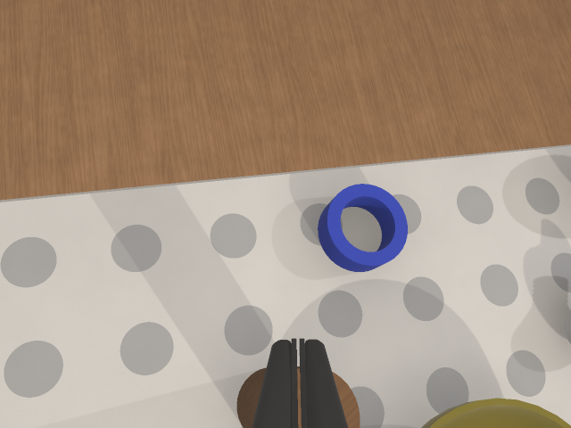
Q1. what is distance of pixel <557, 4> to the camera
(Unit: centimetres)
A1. 146.7 cm

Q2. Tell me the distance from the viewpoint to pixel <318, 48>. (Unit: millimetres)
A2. 1233 mm

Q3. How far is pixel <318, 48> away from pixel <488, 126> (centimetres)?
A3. 49.0 cm

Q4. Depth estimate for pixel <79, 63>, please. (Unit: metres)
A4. 1.084 m

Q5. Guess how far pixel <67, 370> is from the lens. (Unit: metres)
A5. 0.232 m

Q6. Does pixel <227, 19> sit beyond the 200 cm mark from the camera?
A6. no

